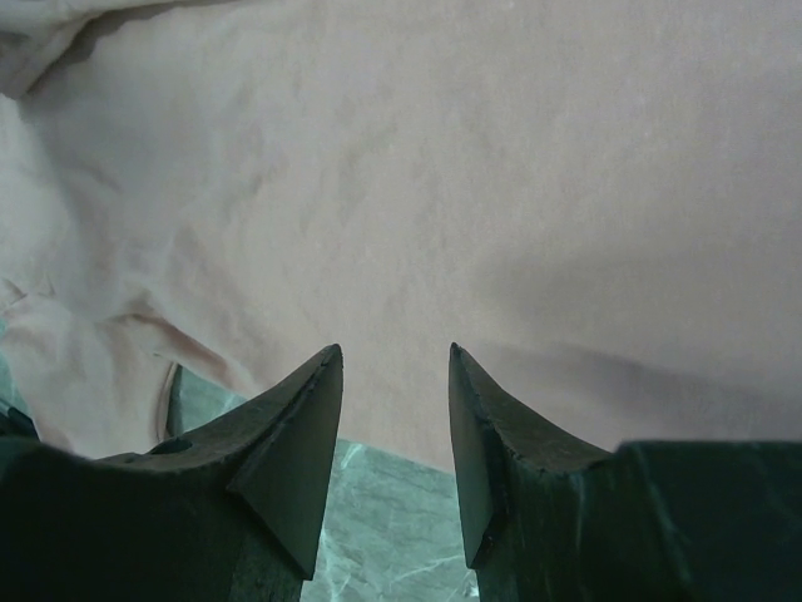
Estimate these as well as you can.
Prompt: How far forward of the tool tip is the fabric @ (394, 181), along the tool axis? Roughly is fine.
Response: approx. 9 centimetres

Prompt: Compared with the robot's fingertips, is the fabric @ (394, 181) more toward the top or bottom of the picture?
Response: top

